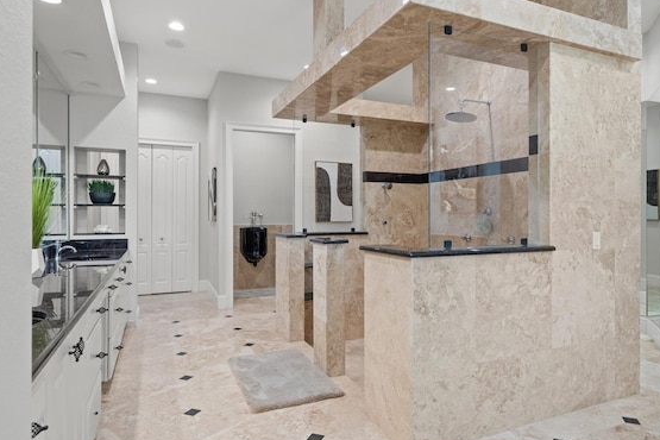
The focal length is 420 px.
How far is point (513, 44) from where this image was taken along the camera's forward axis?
97.8 inches

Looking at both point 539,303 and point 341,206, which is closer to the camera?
point 539,303

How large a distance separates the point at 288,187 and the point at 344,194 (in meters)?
2.29

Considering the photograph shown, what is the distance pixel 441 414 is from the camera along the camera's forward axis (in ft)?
7.20

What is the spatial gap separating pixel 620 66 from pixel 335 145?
2520 mm

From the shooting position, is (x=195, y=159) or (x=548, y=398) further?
(x=195, y=159)

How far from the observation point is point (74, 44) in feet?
10.8

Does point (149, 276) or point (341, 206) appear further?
point (149, 276)

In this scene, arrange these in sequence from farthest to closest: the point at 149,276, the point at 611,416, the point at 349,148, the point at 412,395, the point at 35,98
the point at 149,276
the point at 349,148
the point at 35,98
the point at 611,416
the point at 412,395

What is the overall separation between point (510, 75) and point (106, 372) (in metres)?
3.30

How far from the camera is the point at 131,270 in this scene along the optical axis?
4542 mm

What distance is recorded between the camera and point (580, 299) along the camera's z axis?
8.48 feet

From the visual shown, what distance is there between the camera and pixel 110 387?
304 centimetres

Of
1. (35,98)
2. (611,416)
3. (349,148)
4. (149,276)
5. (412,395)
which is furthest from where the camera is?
(149,276)

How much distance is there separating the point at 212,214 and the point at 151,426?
148 inches

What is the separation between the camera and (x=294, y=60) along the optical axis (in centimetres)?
507

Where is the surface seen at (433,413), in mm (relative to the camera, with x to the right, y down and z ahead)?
(538, 1002, 2174)

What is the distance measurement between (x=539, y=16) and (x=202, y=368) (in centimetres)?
341

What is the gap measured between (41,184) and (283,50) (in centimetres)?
316

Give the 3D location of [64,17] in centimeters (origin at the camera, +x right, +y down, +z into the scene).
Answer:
(-178, -137, 284)

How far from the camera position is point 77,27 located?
302cm

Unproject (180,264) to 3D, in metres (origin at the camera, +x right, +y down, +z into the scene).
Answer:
(-2.33, 0.69, 6.62)

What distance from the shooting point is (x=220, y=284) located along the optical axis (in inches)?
219
